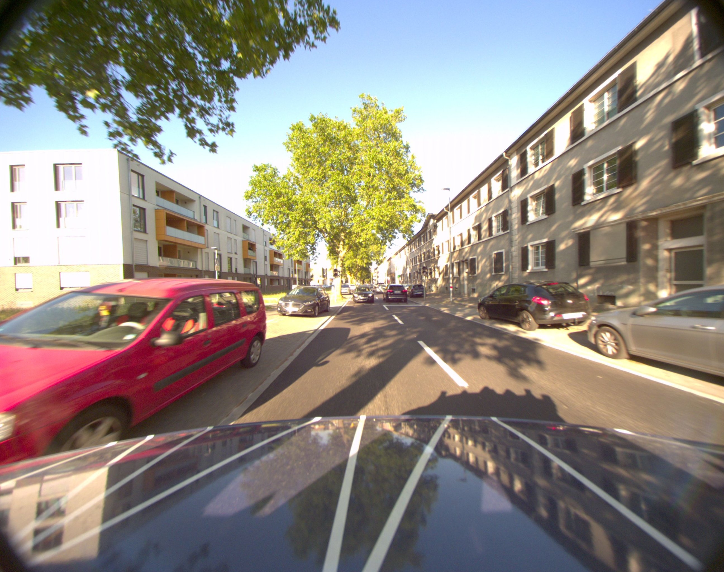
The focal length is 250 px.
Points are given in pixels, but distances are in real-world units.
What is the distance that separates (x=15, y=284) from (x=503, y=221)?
127 feet

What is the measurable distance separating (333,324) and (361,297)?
32.6 ft

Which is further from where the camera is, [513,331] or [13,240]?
[13,240]

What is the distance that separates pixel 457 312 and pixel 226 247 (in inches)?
1357

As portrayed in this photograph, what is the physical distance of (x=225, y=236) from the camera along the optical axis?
3653 centimetres

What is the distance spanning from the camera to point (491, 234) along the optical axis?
1945 cm

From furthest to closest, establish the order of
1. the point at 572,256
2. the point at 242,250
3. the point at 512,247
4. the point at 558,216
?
1. the point at 242,250
2. the point at 512,247
3. the point at 558,216
4. the point at 572,256

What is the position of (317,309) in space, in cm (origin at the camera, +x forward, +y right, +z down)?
(1242, -225, 99)

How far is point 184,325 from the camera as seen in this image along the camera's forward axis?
3.42m

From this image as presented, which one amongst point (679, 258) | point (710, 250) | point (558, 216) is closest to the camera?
point (710, 250)

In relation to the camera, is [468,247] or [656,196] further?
[468,247]

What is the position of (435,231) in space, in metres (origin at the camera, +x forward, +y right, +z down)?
(34.06, 9.59, -7.67)

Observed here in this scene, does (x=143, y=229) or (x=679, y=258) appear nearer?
(x=679, y=258)

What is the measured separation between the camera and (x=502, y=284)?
18.2 m

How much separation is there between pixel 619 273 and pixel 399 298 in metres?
12.9

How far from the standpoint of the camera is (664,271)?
850 centimetres

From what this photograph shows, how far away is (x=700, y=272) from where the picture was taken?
7.67 meters

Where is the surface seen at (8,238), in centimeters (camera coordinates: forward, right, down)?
(2081, -2902, -407)

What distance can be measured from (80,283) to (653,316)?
108 ft

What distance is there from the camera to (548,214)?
13.2 meters

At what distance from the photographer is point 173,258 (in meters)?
27.0

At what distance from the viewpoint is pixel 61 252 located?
2091 cm

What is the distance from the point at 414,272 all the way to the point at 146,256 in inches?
1588
